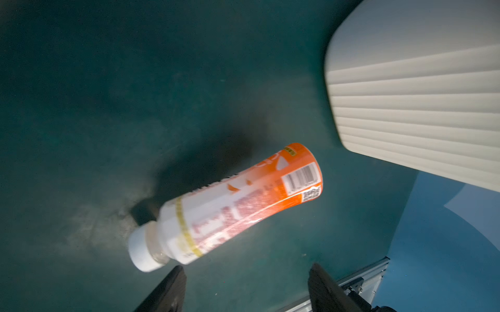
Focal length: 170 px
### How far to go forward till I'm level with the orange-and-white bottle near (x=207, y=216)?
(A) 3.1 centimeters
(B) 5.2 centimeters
B

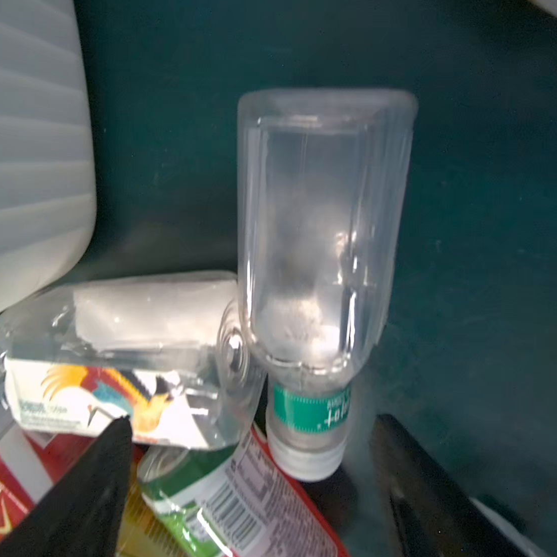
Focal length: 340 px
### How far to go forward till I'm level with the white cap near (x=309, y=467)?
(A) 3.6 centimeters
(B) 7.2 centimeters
A

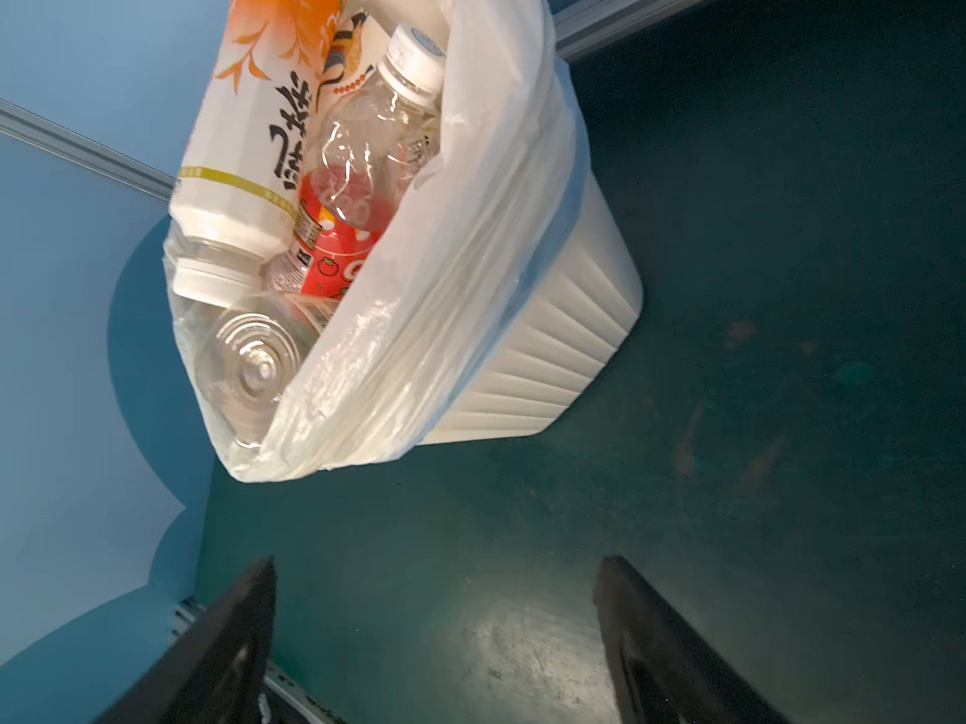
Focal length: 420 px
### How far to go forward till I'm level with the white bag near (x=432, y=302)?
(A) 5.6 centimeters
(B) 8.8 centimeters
B

